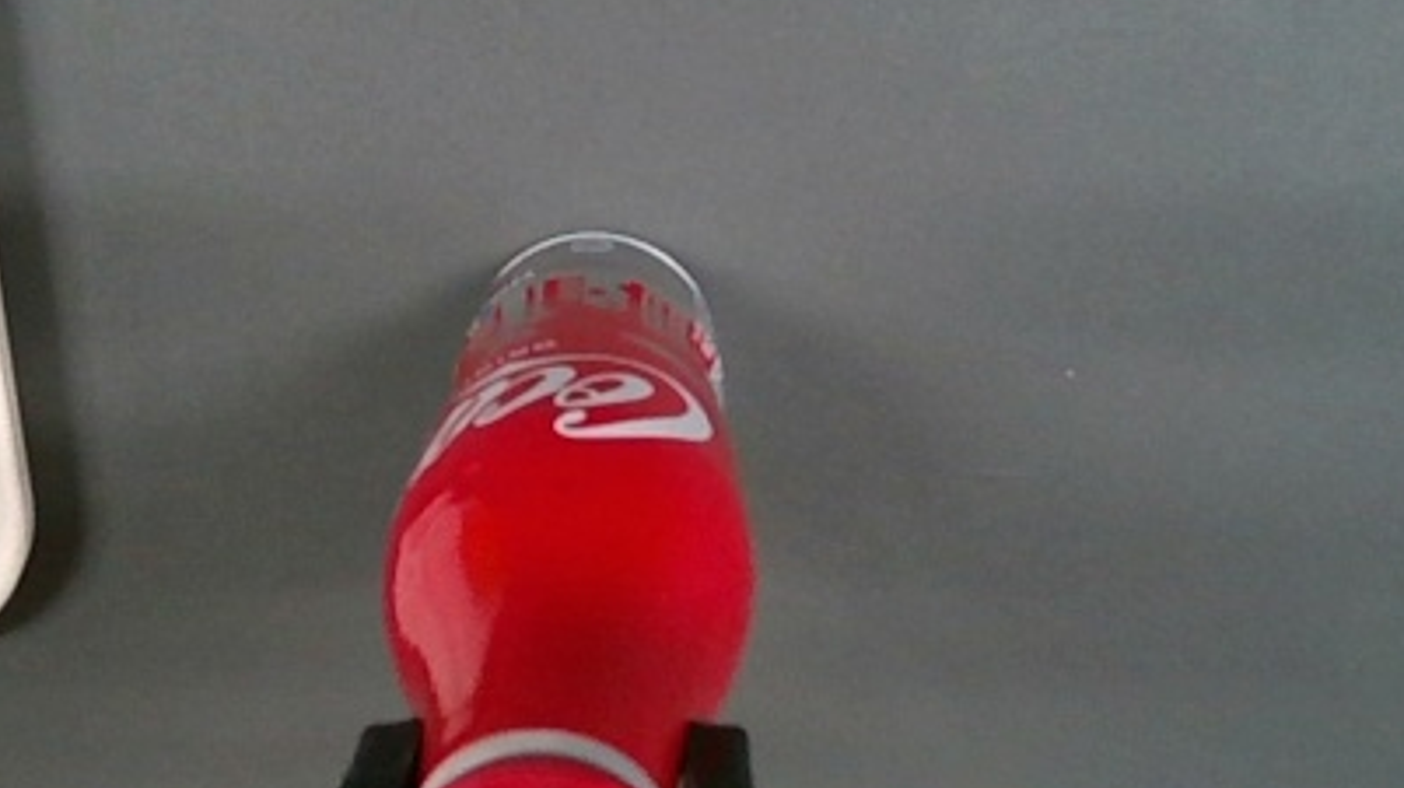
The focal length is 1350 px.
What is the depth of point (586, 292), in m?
0.245
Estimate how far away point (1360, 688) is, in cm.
30.7
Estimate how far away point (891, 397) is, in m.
0.284
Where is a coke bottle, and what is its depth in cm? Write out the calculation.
Location: (565, 586)
Edges: (400, 677), (733, 677)
Apparent size = 733 - 400 = 333 px
Real size ~ 4.1 cm
Distance = focal length * real size / apparent size = 1350 * 4.1 / 333 = 16.6 cm
